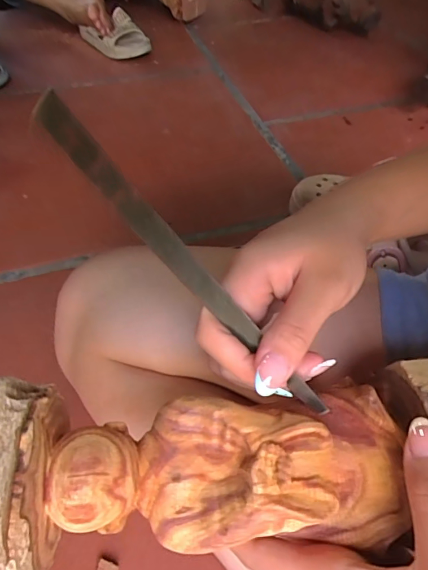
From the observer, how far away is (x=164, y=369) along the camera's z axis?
0.943 feet

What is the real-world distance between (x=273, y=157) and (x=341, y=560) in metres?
0.614

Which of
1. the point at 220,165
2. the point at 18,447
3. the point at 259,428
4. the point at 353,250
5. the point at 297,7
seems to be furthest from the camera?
the point at 297,7

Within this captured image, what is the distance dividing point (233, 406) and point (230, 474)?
0.031m

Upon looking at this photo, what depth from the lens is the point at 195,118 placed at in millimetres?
758

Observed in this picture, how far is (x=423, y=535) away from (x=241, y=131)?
70.0 cm

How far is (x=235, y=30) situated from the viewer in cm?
109.0

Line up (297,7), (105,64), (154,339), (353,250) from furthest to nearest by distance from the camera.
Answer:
1. (297,7)
2. (105,64)
3. (154,339)
4. (353,250)

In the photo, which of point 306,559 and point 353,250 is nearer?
point 306,559

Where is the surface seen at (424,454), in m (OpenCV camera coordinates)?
(0.087, 0.070, 0.164)

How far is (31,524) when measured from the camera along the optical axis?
6.16 inches

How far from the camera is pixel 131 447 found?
0.588 feet

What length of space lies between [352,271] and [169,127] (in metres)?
0.632

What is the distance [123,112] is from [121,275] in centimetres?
58.7

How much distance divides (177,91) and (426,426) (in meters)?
0.834

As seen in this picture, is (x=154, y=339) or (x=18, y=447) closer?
(x=18, y=447)

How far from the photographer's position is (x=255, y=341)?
0.191 metres

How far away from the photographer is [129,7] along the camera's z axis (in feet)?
3.533

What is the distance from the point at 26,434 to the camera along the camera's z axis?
160 millimetres

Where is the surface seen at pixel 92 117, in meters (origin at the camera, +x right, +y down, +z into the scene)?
(-0.228, -0.317, 0.752)

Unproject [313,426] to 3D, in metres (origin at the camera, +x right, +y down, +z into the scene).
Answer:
(0.046, 0.066, 0.185)

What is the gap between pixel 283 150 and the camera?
69.0 cm
